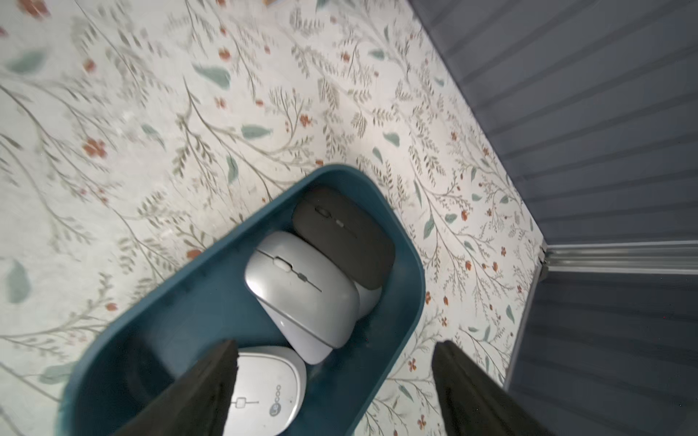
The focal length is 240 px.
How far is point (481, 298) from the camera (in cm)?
39.1
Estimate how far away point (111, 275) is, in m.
0.18
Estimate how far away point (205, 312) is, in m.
0.20
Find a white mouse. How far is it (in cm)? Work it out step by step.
Location: (306, 294)
Edge pixels: (265, 238), (344, 343)
Apparent size = √((344 − 265)² + (343 − 238)²) = 131 px
Physical size ≈ 10.8 cm
Distance = focal length × physical size ÷ apparent size = 240 × 10.8 ÷ 131 = 19.8 cm
